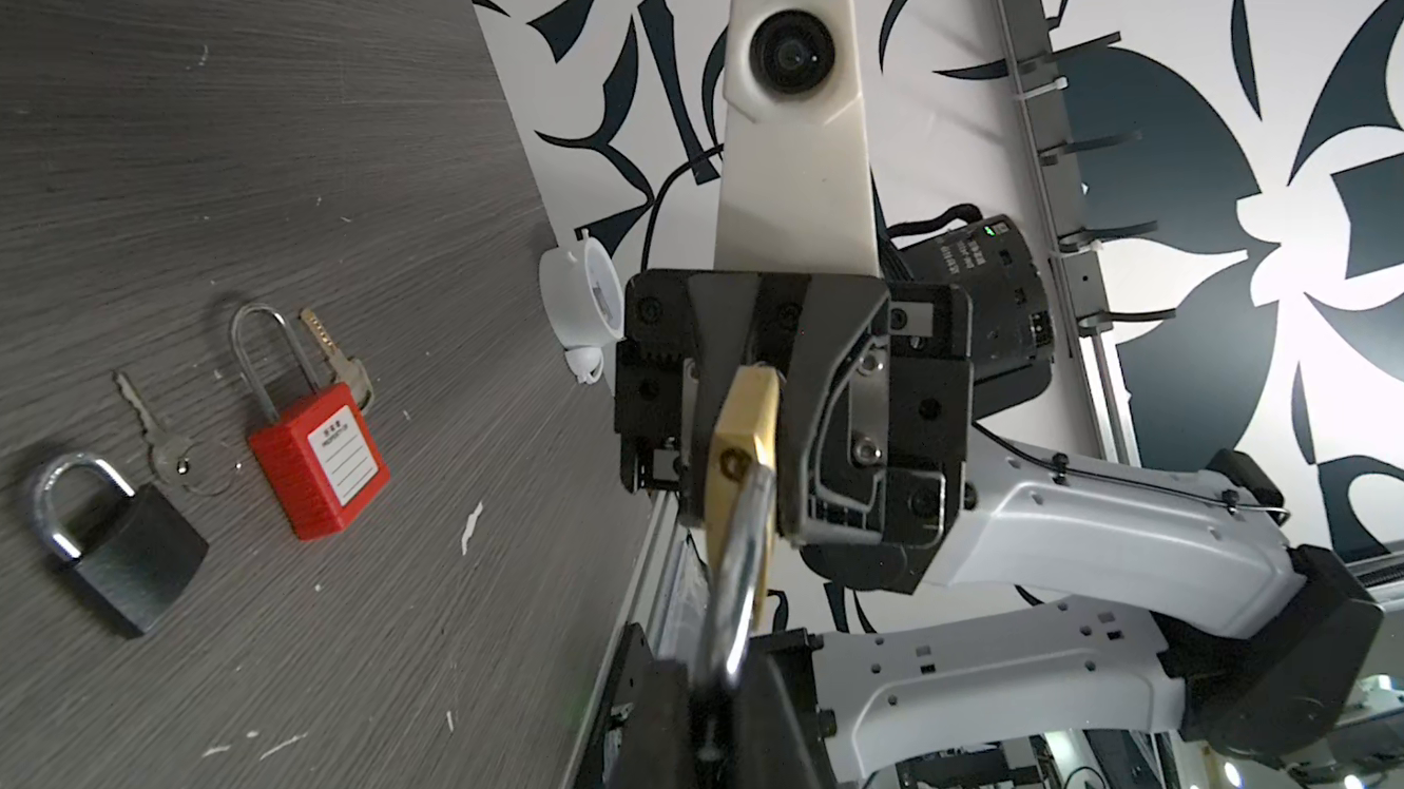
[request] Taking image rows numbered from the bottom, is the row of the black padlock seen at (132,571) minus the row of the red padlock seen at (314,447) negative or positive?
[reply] negative
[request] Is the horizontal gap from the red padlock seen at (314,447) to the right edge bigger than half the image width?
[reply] yes
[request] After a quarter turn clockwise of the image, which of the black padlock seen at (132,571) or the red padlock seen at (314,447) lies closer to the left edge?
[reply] the black padlock
